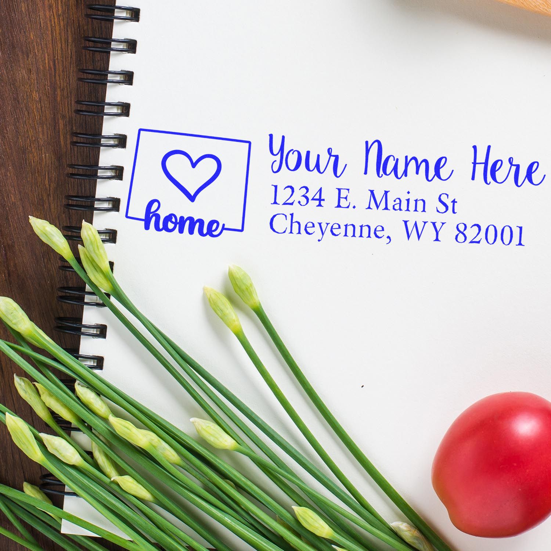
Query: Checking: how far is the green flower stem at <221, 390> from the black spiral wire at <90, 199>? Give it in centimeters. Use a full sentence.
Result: The real-world distance between the green flower stem at <221, 390> and the black spiral wire at <90, 199> is approximately 10 cm.
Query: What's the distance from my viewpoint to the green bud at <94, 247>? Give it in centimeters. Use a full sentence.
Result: The green bud at <94, 247> is at a depth of 31 cm.
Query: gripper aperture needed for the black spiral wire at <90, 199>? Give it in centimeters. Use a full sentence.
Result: Side to side, the width of the black spiral wire at <90, 199> is about 2 cm.
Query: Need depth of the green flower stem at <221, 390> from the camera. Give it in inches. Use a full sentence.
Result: Along the camera's viewing axis, the green flower stem at <221, 390> is 12 in out.
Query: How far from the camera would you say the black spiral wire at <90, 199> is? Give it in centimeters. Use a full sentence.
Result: Relative to the camera, the black spiral wire at <90, 199> sits at a depth of 32 cm.
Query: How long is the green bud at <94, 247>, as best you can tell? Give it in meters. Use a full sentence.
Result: The longest measurement of the green bud at <94, 247> is around 0.02 m.
